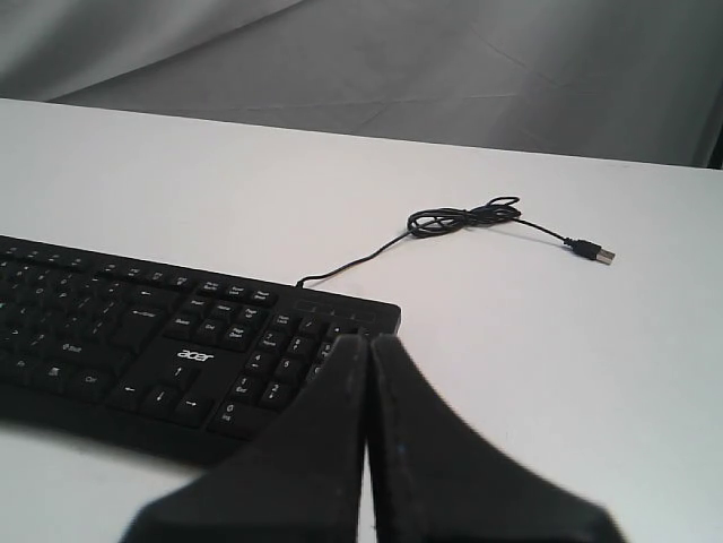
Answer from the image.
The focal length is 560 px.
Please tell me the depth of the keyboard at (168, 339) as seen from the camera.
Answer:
Estimated at 360 mm.
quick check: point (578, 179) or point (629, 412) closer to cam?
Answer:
The nearer one is point (629, 412).
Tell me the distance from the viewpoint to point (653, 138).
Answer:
It's about 1042 mm away.
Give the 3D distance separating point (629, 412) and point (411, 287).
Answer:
About 172 mm, straight-line.
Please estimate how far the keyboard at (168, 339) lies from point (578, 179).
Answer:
Roughly 455 mm in a straight line.
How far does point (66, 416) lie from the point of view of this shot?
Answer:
The camera is 316 mm from point (66, 416).
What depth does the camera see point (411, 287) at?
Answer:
That's 441 mm.
